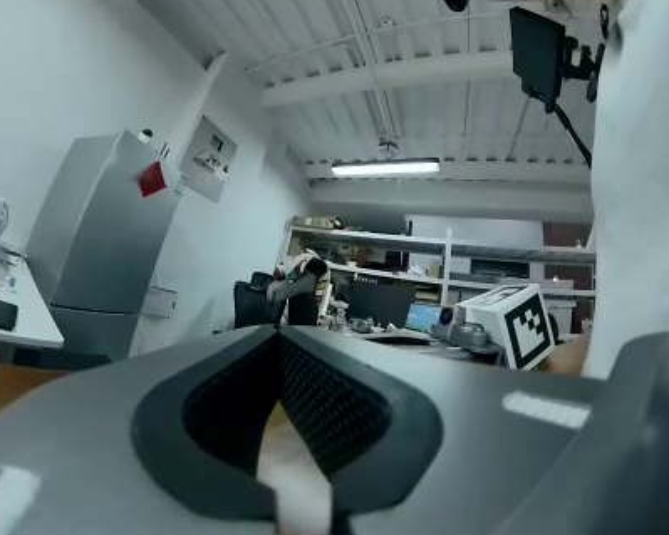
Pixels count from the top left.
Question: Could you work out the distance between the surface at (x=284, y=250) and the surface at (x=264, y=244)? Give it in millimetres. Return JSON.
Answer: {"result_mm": 454}

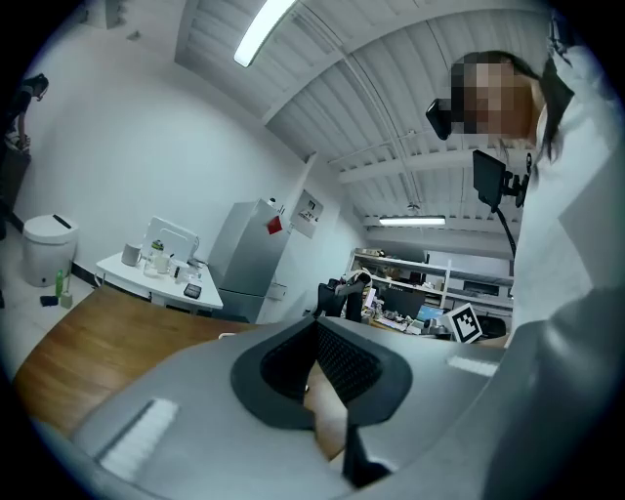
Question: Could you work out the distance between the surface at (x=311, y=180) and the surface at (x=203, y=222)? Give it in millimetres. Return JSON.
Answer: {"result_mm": 1598}

